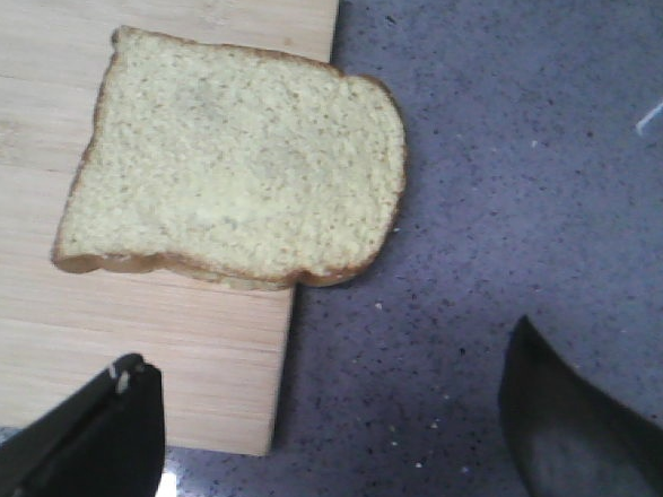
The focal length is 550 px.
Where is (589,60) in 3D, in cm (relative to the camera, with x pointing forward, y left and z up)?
(32.3, -14.7, 10.8)

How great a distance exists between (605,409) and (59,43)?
0.290 metres

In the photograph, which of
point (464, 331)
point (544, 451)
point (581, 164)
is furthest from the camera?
point (581, 164)

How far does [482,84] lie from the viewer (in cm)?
31.1

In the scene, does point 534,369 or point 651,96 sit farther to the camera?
point 651,96

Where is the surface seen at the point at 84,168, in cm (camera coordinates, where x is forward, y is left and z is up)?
(23.8, 10.7, 3.4)

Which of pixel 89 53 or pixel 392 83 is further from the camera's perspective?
pixel 392 83

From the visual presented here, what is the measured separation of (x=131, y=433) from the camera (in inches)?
3.93

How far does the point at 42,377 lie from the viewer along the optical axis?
22.7 cm

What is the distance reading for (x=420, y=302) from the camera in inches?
10.55

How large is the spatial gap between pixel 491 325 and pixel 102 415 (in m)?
0.211

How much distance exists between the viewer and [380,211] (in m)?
0.245

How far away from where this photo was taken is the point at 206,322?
0.240m

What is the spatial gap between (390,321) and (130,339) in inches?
4.58

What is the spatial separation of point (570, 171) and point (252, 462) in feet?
0.708

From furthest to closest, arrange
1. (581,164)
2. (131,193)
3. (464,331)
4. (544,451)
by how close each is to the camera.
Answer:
(581,164), (464,331), (131,193), (544,451)

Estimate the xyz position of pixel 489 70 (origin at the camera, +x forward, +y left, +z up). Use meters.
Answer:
(0.315, -0.089, 0.100)

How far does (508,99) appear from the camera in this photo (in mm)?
310

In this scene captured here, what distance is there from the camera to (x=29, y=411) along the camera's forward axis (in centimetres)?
22.3

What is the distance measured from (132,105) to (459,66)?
178 mm

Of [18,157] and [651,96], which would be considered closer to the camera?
[18,157]

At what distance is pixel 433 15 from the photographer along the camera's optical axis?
32.4 centimetres

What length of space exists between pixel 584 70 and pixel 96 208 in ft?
0.890
